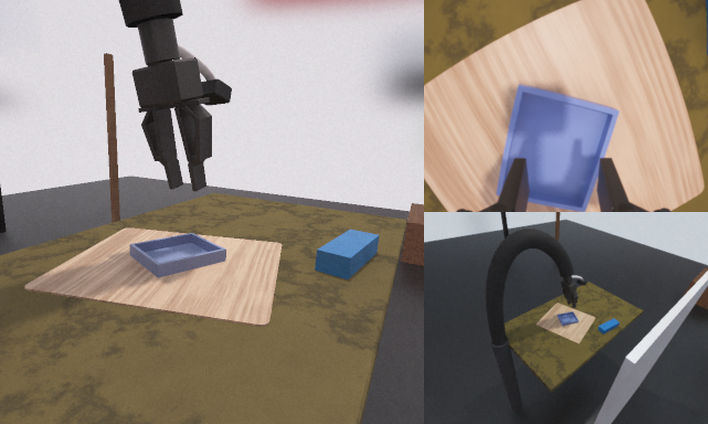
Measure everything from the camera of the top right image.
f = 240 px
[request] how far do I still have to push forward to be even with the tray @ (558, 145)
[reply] Approx. 97 millimeters.
